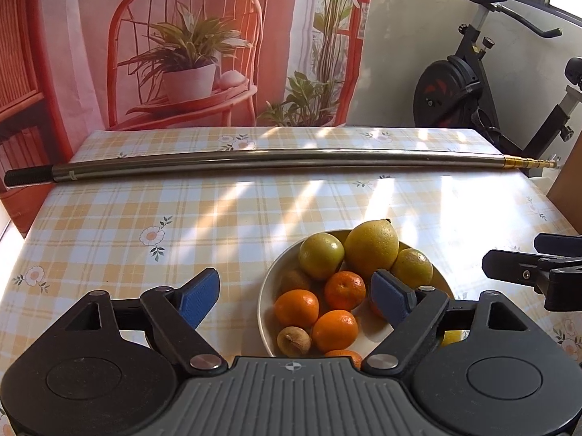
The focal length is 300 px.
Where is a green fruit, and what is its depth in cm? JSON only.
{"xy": [320, 256], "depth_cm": 27.6}
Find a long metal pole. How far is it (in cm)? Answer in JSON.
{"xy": [189, 163], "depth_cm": 41.0}
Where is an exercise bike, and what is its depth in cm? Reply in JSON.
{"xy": [452, 96], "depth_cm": 116.5}
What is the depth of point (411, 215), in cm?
39.6
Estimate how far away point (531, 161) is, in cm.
53.7
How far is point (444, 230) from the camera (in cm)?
37.8
